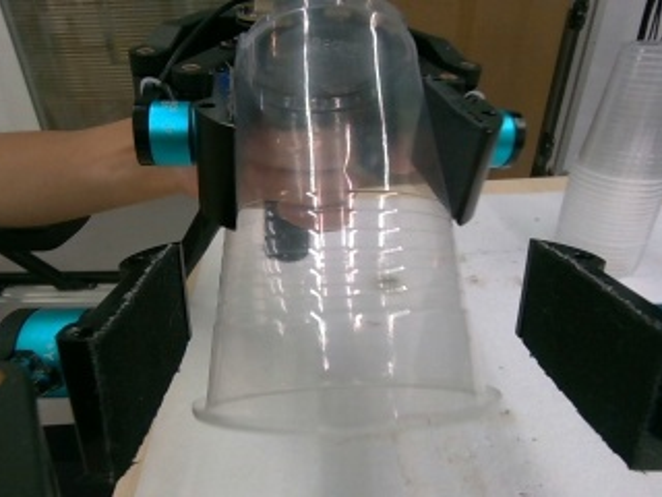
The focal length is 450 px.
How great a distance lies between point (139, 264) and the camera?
0.09 m

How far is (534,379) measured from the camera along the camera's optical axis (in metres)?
0.29

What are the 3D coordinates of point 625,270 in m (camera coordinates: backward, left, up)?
(-0.394, -0.249, -0.018)

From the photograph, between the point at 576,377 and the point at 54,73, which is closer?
the point at 576,377

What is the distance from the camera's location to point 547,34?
171.2 centimetres

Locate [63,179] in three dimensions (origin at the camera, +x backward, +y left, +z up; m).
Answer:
(-0.342, 0.212, 0.055)

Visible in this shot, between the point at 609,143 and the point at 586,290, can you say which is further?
the point at 609,143

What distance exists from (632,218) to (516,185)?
8.82 inches

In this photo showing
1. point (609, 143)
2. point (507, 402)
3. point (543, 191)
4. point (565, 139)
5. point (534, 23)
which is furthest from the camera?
point (565, 139)

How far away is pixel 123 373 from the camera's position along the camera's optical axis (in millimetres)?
70

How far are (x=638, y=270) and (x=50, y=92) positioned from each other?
2.78 m

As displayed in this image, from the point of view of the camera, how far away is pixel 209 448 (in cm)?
25.0

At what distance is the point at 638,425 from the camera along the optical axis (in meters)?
0.07

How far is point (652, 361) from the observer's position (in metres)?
0.07

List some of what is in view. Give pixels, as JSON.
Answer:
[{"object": "cup", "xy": [344, 280]}]

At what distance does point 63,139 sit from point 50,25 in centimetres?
245.1

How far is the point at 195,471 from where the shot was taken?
23.8 cm

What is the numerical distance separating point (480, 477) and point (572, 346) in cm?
18.1
